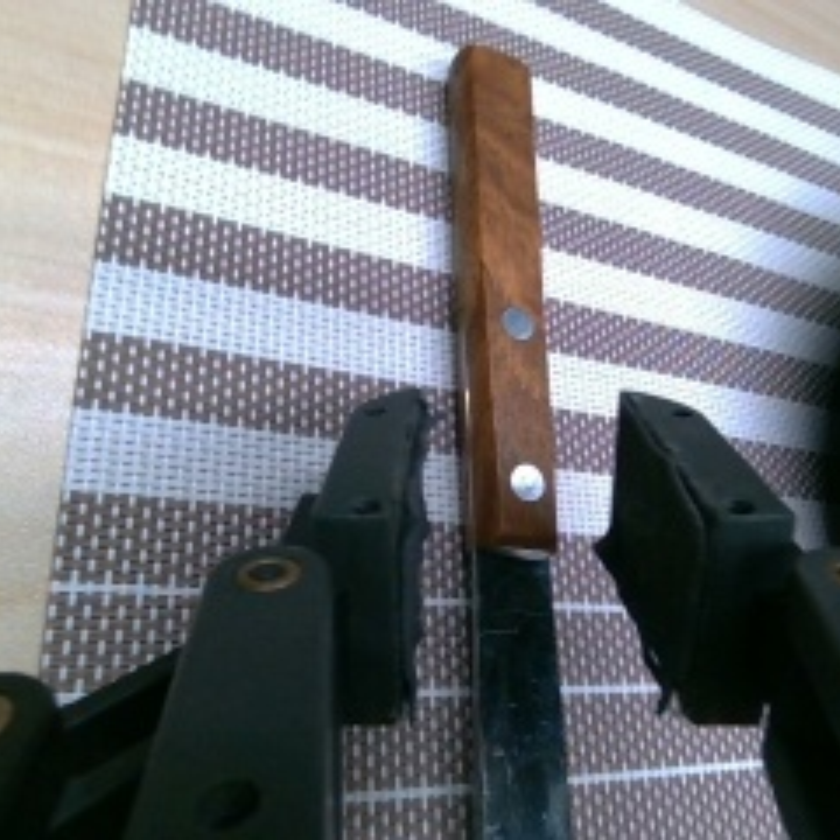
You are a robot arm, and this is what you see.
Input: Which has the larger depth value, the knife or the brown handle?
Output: the brown handle
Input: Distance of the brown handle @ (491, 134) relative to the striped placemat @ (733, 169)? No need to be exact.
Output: 8 cm
